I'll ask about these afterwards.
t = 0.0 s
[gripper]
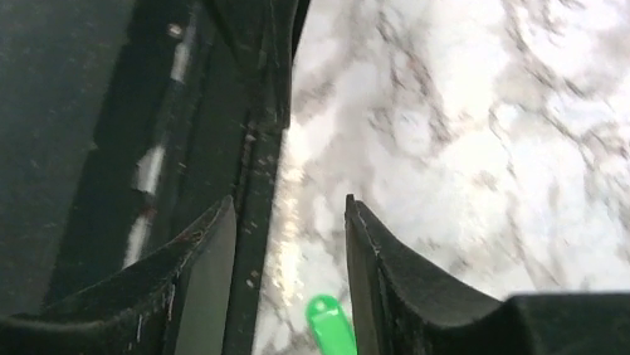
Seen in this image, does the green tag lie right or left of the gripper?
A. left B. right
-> B. right
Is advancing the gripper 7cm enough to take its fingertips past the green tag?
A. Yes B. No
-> A. Yes
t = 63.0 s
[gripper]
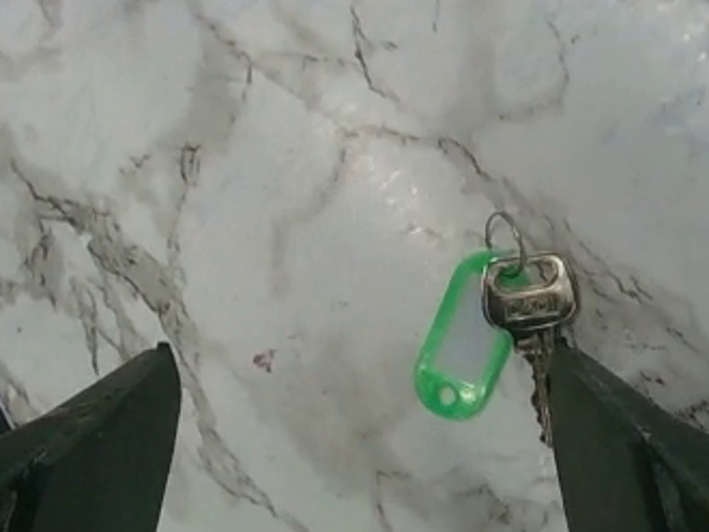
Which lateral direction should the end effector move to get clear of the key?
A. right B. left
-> B. left
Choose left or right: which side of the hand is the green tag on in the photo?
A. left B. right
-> B. right
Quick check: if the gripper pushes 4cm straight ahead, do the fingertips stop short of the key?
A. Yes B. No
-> A. Yes
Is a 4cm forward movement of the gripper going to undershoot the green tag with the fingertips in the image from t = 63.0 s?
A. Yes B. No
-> A. Yes
